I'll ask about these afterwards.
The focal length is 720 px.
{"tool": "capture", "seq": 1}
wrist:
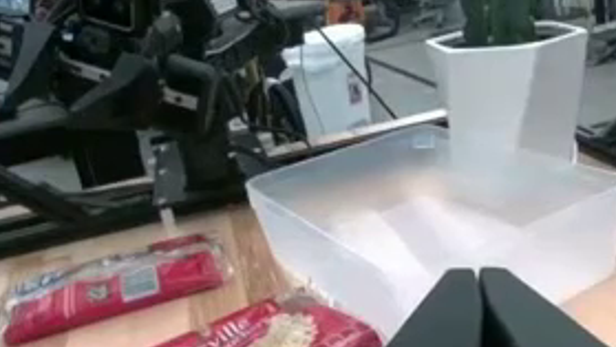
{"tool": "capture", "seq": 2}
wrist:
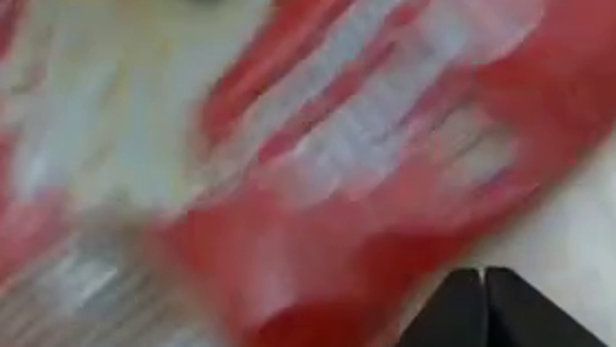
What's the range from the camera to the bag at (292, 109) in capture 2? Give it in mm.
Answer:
138 mm
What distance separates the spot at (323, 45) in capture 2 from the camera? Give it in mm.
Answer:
139 mm
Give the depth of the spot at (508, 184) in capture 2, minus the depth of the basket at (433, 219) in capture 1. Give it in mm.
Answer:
-477 mm
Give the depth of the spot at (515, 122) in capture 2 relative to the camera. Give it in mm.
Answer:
127 mm
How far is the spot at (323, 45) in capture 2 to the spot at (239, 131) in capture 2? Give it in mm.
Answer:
23 mm
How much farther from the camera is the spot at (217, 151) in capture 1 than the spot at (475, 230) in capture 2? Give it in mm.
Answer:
596 mm
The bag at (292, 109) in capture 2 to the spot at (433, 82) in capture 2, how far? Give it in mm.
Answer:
27 mm
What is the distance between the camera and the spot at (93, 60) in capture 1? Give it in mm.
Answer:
573 mm
